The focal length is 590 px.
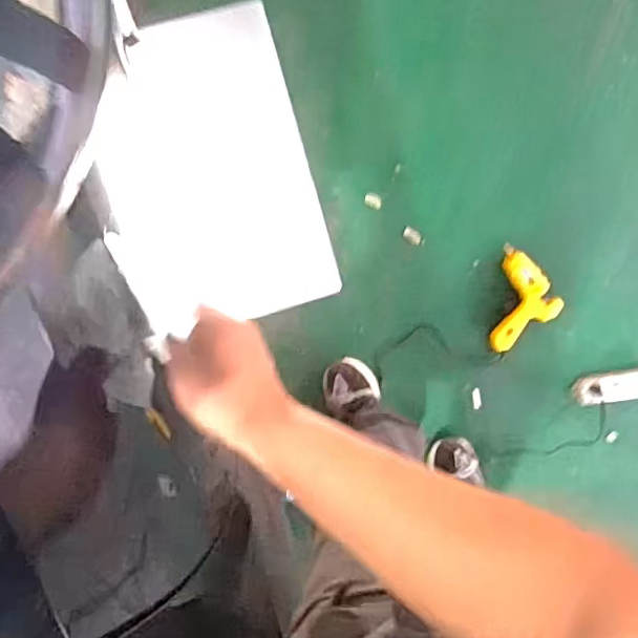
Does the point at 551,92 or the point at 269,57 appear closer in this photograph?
the point at 269,57

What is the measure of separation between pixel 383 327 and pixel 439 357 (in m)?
0.134

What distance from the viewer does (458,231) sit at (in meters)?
1.196

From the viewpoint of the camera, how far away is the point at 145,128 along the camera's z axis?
2.500 ft

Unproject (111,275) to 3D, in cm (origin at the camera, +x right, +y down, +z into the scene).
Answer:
(-17.5, -3.7, 49.9)

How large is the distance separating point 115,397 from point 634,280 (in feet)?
3.913

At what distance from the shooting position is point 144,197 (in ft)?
2.555

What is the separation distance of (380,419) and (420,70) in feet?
2.328

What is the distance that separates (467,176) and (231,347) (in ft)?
2.872

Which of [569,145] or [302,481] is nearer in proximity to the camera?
[302,481]

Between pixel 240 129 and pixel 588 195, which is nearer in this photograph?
pixel 240 129

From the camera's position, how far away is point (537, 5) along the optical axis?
1.179m

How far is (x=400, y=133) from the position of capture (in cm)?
119.6

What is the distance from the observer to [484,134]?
1.179 metres

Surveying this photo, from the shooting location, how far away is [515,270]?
1.195 m

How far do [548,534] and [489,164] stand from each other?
0.955m

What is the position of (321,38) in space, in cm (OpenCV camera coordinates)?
(0.5, -56.2, 118.3)

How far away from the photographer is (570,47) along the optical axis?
3.880ft

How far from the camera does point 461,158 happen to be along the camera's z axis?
3.848 ft

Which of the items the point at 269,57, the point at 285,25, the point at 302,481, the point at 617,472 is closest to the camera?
the point at 302,481

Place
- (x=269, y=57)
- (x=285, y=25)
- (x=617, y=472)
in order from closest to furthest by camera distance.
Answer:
1. (x=269, y=57)
2. (x=285, y=25)
3. (x=617, y=472)

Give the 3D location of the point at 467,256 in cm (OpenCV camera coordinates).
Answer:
(30.3, -12.7, 120.5)

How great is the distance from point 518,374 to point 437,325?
0.657 ft
